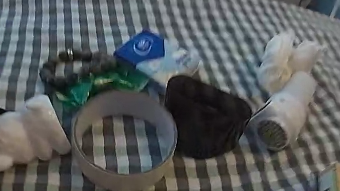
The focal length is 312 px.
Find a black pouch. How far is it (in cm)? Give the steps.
Position in the image: (207, 122)
Edges: (178, 154), (217, 86)
Span in pixels = √((217 − 178)² + (154 − 86)²) = 78 px
Real span ≈ 6.5 cm
Depth = focal length × real span ÷ span in pixels = 312 × 6.5 ÷ 78 = 26.0 cm
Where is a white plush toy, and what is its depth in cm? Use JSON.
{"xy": [25, 135], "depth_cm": 23.0}
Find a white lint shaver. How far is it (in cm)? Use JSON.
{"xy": [282, 113], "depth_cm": 24.2}
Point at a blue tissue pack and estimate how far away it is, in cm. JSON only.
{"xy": [151, 51], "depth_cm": 30.3}
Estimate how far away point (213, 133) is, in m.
0.241
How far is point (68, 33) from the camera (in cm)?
34.4
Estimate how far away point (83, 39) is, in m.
0.340
